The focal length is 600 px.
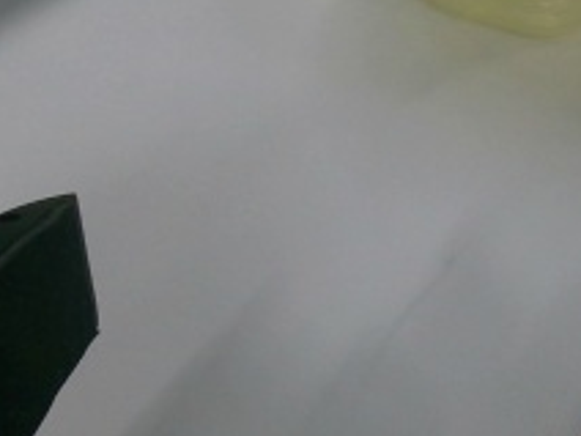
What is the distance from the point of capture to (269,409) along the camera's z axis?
4.92 inches

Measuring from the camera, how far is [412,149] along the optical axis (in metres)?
0.160

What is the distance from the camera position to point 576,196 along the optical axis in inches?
5.97

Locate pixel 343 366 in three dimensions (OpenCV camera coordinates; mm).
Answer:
(12, 33, 130)

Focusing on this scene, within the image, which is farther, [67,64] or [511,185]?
[67,64]

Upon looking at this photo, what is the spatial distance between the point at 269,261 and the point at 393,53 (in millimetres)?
79

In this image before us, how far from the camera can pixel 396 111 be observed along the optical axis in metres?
0.168

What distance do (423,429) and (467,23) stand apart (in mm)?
126

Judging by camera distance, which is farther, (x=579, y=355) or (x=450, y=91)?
(x=450, y=91)

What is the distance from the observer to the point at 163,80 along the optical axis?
17.5cm

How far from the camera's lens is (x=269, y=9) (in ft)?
0.623

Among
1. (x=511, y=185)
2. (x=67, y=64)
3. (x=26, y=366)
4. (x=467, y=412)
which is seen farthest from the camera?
(x=67, y=64)

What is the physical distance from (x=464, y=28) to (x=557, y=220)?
0.071 m

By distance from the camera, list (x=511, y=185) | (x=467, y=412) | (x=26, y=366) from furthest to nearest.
1. (x=511, y=185)
2. (x=467, y=412)
3. (x=26, y=366)

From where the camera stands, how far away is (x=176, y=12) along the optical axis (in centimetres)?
19.0

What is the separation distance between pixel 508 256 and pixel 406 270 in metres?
0.025

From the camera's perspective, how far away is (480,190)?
0.503 ft

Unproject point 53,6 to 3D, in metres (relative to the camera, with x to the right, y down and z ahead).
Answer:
(-0.074, -0.066, 0.192)

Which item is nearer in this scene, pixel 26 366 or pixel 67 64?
pixel 26 366

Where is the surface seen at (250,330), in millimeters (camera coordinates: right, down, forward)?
(-9, 26, 134)

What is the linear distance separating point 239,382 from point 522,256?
7.4 cm

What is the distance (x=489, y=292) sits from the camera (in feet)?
0.453

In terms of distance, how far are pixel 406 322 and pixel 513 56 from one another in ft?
0.309
